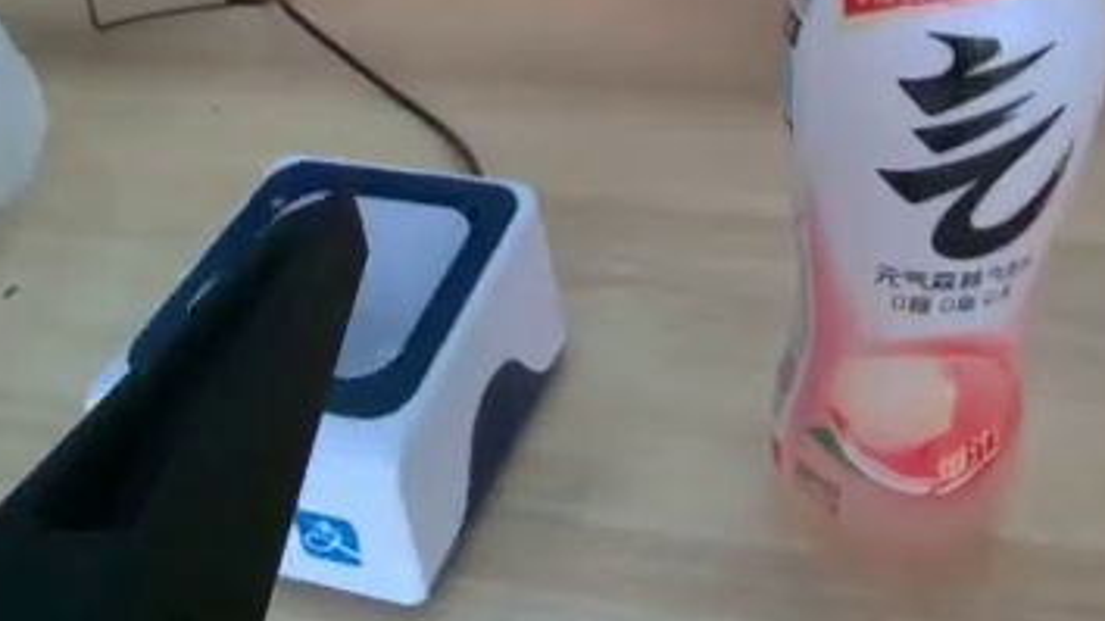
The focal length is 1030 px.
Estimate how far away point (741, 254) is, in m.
0.397
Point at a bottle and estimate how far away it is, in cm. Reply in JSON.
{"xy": [953, 10], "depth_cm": 17.6}
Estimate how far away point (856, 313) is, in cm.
22.8
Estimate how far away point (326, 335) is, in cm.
11.0
